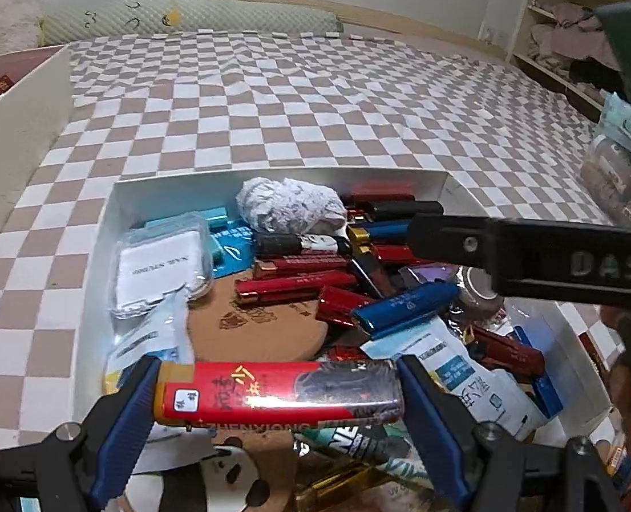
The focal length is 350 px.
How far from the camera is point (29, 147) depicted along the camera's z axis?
0.276 metres

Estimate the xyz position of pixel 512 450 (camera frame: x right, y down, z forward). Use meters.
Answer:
(0.047, 0.043, 0.062)

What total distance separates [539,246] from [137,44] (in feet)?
2.968

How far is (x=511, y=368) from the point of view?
20.6cm

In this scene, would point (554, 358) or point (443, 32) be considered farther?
point (443, 32)

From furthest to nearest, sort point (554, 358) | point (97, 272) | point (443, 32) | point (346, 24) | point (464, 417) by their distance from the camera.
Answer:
point (443, 32) → point (346, 24) → point (554, 358) → point (97, 272) → point (464, 417)

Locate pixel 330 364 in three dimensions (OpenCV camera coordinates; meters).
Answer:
(0.005, 0.035, 0.109)

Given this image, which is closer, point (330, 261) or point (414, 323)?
point (414, 323)

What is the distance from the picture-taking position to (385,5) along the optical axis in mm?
1004

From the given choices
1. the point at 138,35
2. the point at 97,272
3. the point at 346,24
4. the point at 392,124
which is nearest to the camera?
the point at 97,272

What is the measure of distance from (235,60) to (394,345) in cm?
63.5

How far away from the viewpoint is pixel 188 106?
43.7 cm

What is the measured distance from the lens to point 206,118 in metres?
0.419

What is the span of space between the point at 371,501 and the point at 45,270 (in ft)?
0.904

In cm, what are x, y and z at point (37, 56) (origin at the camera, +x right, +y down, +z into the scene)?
(-36.6, -28.2, 30.6)

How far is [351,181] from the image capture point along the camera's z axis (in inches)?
12.00

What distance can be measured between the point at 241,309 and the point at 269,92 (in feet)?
1.349

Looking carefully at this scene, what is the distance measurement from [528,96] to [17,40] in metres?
1.468

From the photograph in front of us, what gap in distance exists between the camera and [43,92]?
0.280m

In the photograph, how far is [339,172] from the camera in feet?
0.978

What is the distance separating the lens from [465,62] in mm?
1003

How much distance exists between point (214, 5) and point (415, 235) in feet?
3.277

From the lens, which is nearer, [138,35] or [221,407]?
[221,407]
